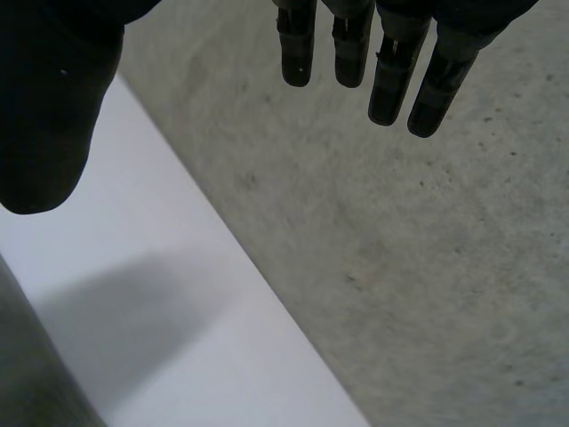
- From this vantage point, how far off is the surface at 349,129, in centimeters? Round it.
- 47 centimeters
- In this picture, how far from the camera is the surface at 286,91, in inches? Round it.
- 19 inches
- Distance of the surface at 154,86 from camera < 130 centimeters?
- Yes
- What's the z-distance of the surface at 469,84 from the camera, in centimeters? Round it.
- 42 centimeters
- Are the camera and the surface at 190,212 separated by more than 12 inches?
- Yes
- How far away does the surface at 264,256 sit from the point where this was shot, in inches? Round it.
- 21 inches
